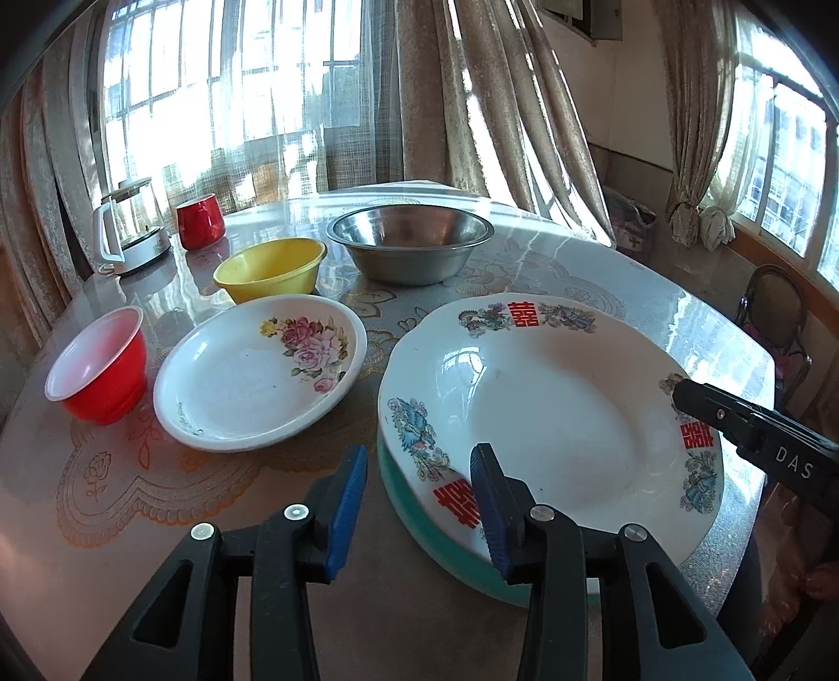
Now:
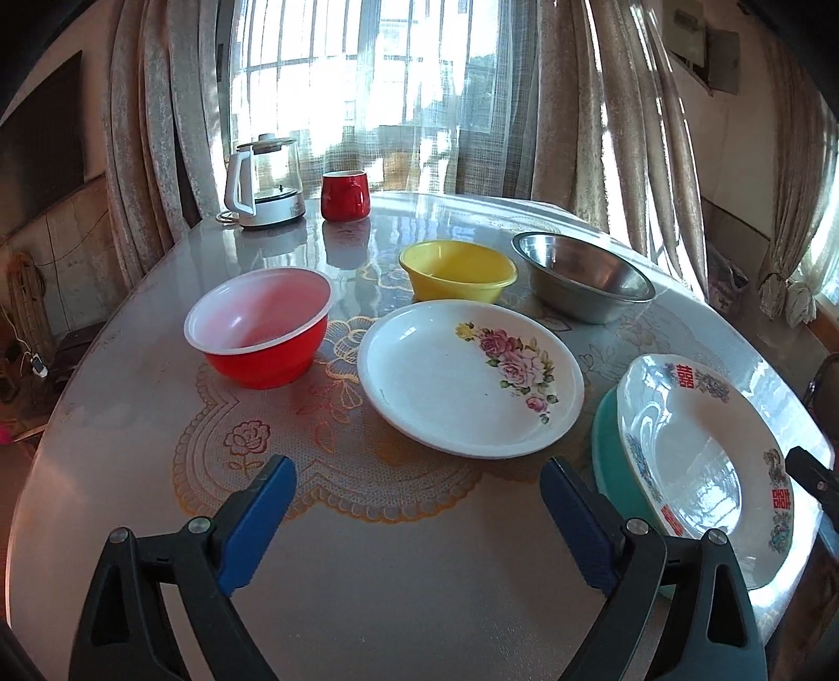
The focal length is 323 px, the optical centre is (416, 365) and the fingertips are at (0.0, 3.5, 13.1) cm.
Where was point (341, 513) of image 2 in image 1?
[151, 520]
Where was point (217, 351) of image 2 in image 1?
[62, 397]
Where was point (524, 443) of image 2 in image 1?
[289, 427]
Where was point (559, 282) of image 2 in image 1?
[376, 252]
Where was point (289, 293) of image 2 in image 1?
[123, 332]
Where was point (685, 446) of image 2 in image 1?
[527, 395]
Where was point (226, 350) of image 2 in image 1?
[64, 396]
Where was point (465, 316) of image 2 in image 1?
[267, 313]
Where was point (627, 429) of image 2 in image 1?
[400, 393]
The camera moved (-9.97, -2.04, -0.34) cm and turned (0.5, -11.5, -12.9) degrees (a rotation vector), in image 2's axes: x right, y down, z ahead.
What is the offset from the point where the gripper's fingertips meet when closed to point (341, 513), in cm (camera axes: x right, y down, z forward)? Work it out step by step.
Same point in image 1: (151, 520)
Lens distortion: too large to triangulate
Depth ≈ 14.9 cm
Right of the camera ≈ -3.9 cm
Down from the camera ≈ 7.6 cm
From the fingertips = (right, down, depth) - fingertips = (-3.9, 7.6, 14.9) - (0.0, 3.5, 13.1) = (-3.9, 4.1, 1.8) cm
Between the fingers? no
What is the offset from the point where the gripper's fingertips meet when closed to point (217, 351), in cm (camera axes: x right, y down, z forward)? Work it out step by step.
Same point in image 1: (62, 397)
Lens distortion: too large to triangulate
Depth ≈ 16.2 cm
Right of the camera ≈ -11.6 cm
Down from the camera ≈ -0.8 cm
From the fingertips = (right, down, depth) - fingertips = (-11.6, -0.8, 16.2) - (0.0, 3.5, 13.1) = (-11.6, -4.3, 3.1) cm
Between the fingers? no
